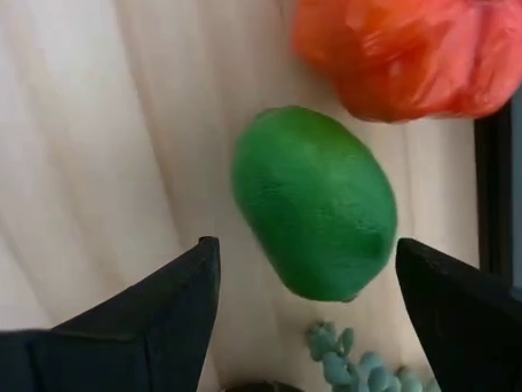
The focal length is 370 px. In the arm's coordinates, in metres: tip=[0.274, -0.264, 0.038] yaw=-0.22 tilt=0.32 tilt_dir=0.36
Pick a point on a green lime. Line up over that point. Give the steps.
Green lime: pixel (314, 203)
Spot straight below the gripper: (315, 251)
Gap right in the picture ≈ -0.002 m
Gap up in the picture ≈ 0.015 m
Picture right, in the arm's axes = (cos(yaw), sin(yaw)) = (cos(-0.22), sin(-0.22)) = (0.976, -0.218)
Picture up, in the arm's axes = (-sin(yaw), cos(yaw)) = (0.218, 0.976)
Move = gap right * picture right + gap up * picture up = -0.002 * (0.976, -0.218) + 0.015 * (0.218, 0.976) = (0.001, 0.015) m
Target = tip + move = (0.274, -0.264) + (0.001, 0.015) = (0.275, -0.249) m
Length of the move = sqrt(0.001^2 + 0.015^2) = 0.015 m
Lined up to begin with (within 0.02 m)? 0.015 < 0.02, so yes
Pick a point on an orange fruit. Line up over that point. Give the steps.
Orange fruit: pixel (432, 37)
Spot straight below the gripper: (315, 251)
Gap right in the picture ≈ 0.022 m
Gap up in the picture ≈ 0.057 m
Picture right, in the arm's axes = (cos(yaw), sin(yaw)) = (cos(-0.22), sin(-0.22)) = (0.976, -0.218)
Picture up, in the arm's axes = (-sin(yaw), cos(yaw)) = (0.218, 0.976)
Move = gap right * picture right + gap up * picture up = 0.022 * (0.976, -0.218) + 0.057 * (0.218, 0.976) = (0.034, 0.051) m
Target = tip + move = (0.274, -0.264) + (0.034, 0.051) = (0.308, -0.213) m
Length of the move = sqrt(0.034^2 + 0.051^2) = 0.061 m
Lined up to begin with (within 0.02 m)? 0.061 >= 0.02, so no
